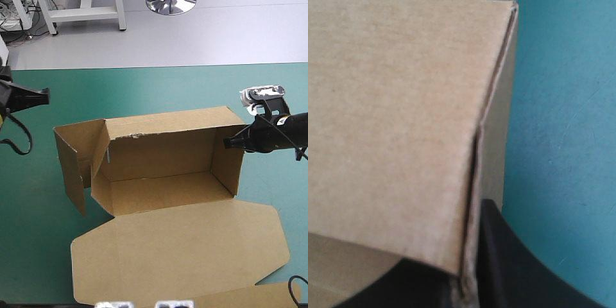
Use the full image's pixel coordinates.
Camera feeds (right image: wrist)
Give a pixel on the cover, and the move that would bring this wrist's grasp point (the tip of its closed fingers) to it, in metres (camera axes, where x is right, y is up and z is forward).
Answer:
(389, 122), offset (-0.026, 0.036, -0.023)

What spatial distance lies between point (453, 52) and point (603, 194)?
22.4cm

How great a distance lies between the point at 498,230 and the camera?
3.73 inches

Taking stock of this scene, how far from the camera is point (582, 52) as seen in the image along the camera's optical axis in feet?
1.028

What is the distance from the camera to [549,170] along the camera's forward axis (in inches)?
11.86

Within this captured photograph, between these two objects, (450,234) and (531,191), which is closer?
(450,234)

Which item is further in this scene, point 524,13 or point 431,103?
point 524,13

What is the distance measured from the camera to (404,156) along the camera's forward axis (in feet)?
0.309

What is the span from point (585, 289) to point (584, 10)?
267mm

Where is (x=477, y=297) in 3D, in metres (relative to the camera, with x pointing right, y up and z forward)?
(0.004, -0.039, 0.088)

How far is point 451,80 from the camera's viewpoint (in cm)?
11.0

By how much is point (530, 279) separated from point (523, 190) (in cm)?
23.7

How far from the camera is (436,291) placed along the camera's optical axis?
0.065 meters

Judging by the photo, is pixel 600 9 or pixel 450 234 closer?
pixel 450 234

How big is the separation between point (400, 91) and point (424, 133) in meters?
0.019

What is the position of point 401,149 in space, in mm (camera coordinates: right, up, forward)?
(-18, 1, 95)

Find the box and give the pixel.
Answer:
(370, 128)

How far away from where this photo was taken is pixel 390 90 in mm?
107

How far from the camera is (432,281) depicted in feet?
0.229
